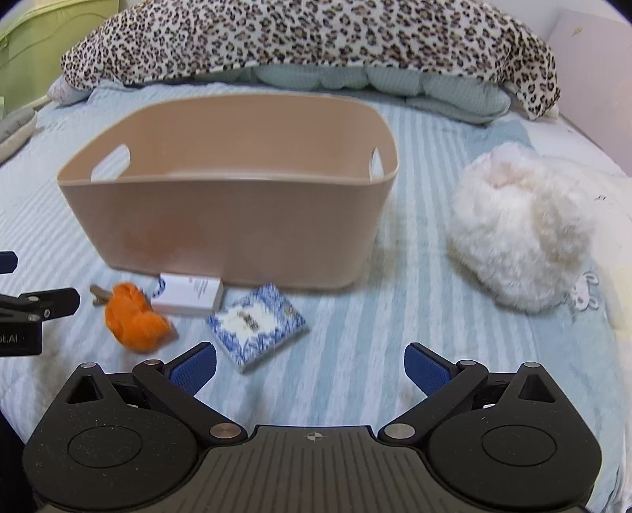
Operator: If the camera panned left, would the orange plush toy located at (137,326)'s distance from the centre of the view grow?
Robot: no
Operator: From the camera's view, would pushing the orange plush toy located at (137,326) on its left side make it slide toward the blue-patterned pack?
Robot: yes
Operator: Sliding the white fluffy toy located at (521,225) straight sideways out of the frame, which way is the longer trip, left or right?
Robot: left
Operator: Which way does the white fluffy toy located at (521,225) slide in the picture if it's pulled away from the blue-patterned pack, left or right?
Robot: right
